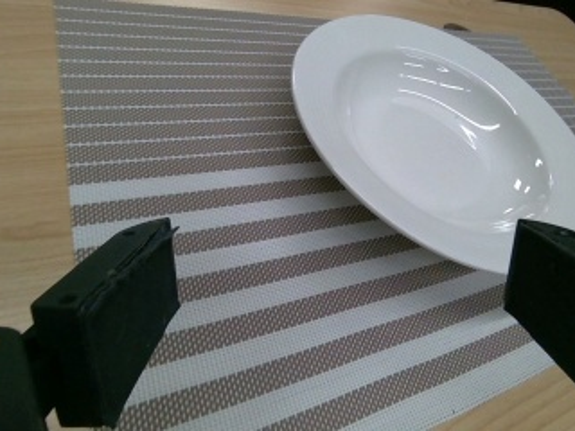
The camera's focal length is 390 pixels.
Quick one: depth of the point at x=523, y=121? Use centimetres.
27.2 centimetres

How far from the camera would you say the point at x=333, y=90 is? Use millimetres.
228 millimetres

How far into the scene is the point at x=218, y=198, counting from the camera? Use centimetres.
20.3 centimetres

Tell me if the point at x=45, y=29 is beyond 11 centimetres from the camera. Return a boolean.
true

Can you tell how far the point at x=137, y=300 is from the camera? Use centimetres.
7.4 centimetres

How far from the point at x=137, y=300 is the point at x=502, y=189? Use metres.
0.254 metres

